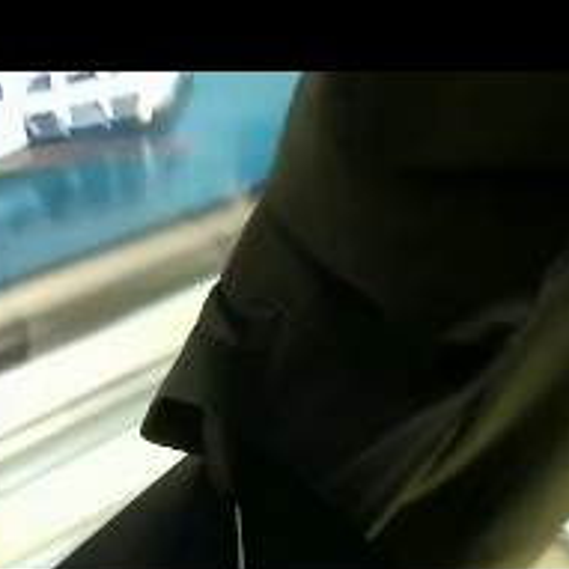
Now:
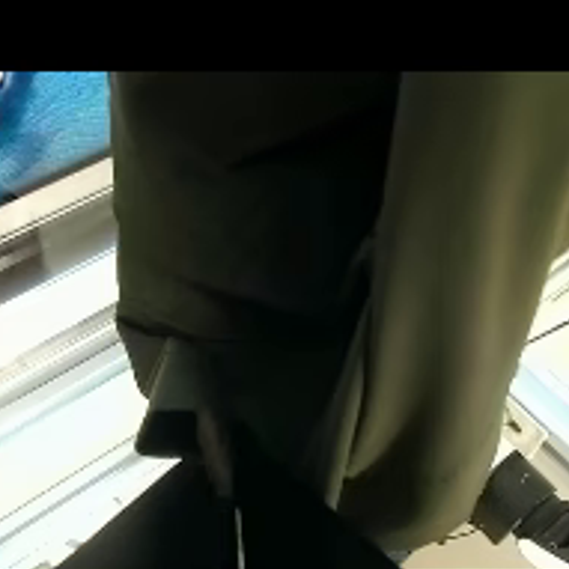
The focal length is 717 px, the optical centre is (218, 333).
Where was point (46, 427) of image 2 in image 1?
[88, 468]
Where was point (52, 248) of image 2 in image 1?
[118, 299]
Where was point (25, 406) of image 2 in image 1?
[74, 445]
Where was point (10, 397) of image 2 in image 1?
[63, 435]
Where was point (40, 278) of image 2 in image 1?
[104, 325]
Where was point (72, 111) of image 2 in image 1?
[152, 183]
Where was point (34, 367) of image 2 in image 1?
[87, 408]
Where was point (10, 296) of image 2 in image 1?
[78, 338]
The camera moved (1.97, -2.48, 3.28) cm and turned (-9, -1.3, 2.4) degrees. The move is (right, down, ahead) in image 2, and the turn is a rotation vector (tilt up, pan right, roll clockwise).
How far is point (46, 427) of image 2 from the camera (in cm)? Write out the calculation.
Same point in image 1: (88, 468)
Lens distortion: small
With the camera's turn undone = (88, 468) rotated by (9, 1.3, -2.4) degrees = (110, 358)
Shift in y = 358 − 427 = -69 px
Pixels from centre = 358 − 333 = 25 px
Depth = (focal length × move down − pixels from centre × move ahead) ÷ shift = (717 × (-2.48) − 25 × 3.28) ÷ (-69) = (-1778.16 − 82) ÷ (-69) = -1860.16 ÷ (-69) = 27.0 cm
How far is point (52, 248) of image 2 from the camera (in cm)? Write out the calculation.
Same point in image 1: (118, 299)
Lens distortion: small
With the camera's turn undone = (118, 299) rotated by (9, 1.3, -2.4) degrees = (129, 189)
Shift in x = 129 − 52 = 77 px
Pixels from centre = 129 − 218 = -89 px
Depth = (focal length × move right − pixels from centre × move ahead) ÷ shift = (717 × 1.97 − (-89) × 3.28) ÷ 77 = (1412.49 − (-291.92)) ÷ 77 = 1704.41 ÷ 77 = 22.1 cm
